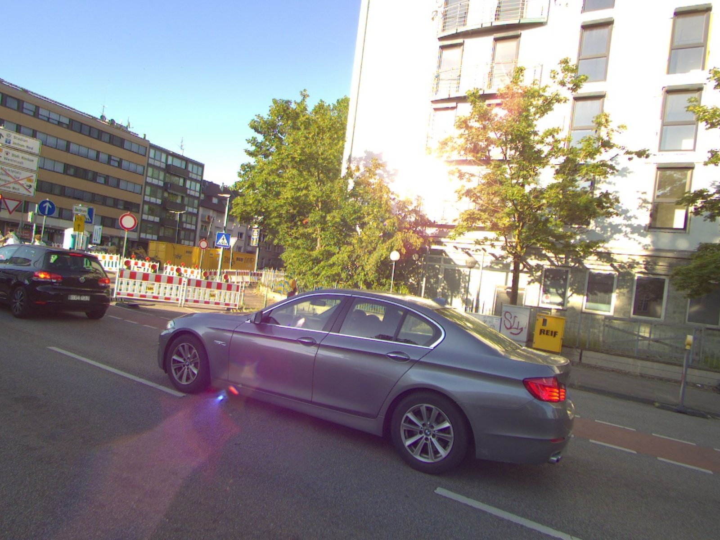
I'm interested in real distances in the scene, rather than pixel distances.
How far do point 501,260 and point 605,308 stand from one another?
4.21 meters

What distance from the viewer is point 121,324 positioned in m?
9.74

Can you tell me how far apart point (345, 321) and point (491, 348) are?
140cm

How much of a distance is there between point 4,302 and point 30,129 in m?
56.5

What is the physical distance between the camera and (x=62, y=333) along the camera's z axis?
7.67 meters

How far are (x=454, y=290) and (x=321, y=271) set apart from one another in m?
6.05

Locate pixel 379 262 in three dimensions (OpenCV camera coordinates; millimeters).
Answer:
(714, -271, 16741)

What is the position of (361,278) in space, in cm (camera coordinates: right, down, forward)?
(5, 35, 1785)

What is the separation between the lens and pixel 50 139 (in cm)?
5403

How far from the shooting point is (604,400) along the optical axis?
9249 millimetres

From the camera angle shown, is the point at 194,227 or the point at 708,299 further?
the point at 194,227

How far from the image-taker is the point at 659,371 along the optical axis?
1209 centimetres

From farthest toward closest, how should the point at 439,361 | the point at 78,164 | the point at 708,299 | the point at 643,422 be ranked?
the point at 78,164 > the point at 708,299 > the point at 643,422 > the point at 439,361

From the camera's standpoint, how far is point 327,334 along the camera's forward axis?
14.6 feet

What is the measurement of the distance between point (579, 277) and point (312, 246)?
11547 mm

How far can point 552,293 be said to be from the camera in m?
18.4

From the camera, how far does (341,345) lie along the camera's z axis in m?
4.25

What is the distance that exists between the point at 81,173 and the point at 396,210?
58.0 meters

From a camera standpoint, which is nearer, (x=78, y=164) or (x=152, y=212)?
(x=78, y=164)

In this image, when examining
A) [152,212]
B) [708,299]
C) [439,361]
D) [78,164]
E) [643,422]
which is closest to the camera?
[439,361]

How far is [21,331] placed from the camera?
728 centimetres

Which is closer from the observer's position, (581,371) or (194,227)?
(581,371)

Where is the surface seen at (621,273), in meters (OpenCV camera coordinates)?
(9.85, 0.13, 17.41)
